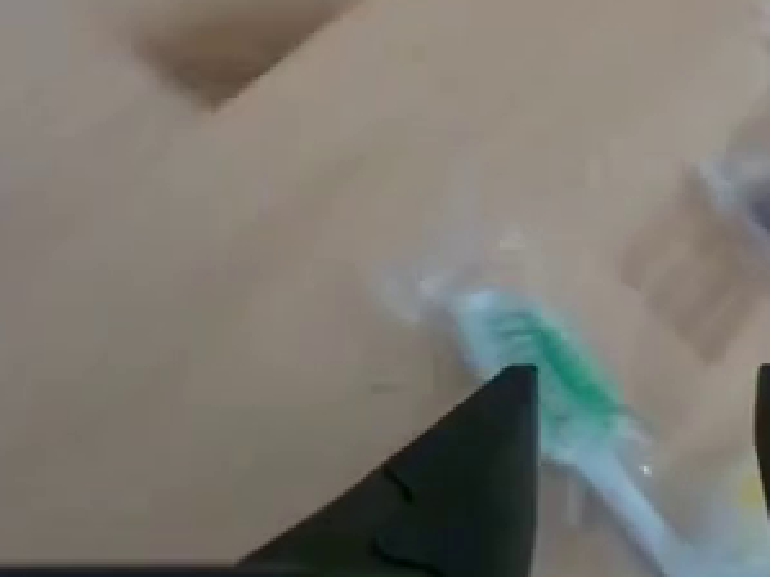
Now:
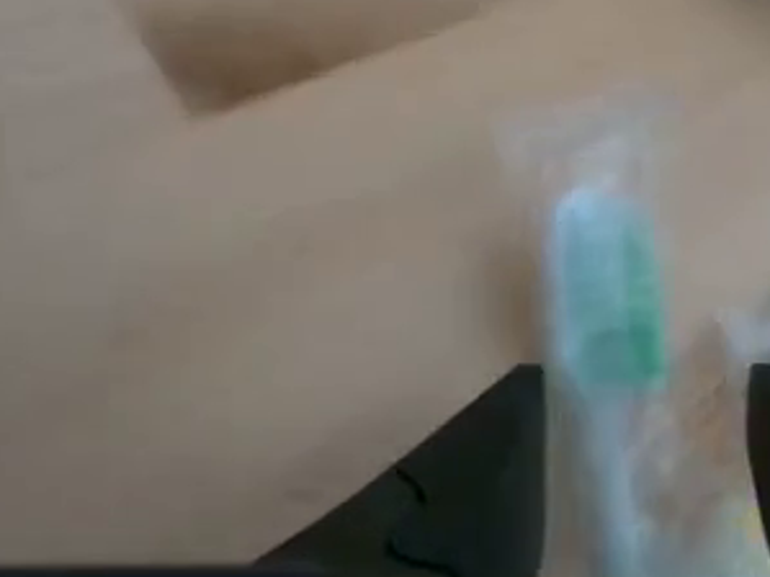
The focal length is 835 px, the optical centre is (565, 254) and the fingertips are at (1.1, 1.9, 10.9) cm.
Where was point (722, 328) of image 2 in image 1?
[697, 175]
